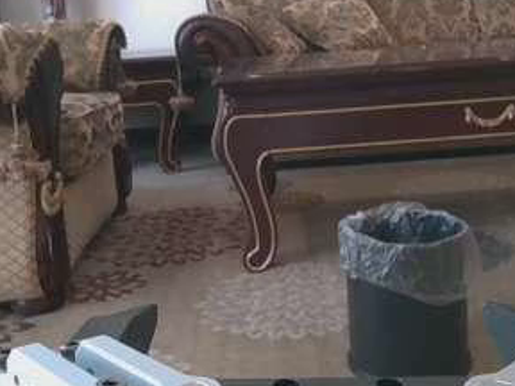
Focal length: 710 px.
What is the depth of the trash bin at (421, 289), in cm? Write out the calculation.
Real size ≈ 20.2 cm
Edges: (347, 289), (465, 289)
Apparent size = 465 - 347 = 118 px
Distance from the camera = focal length * real size / apparent size = 710 * 20.2 / 118 = 121.5 cm
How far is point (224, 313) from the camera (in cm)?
157.9
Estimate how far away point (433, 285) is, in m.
1.153
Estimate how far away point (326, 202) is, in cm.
241.5
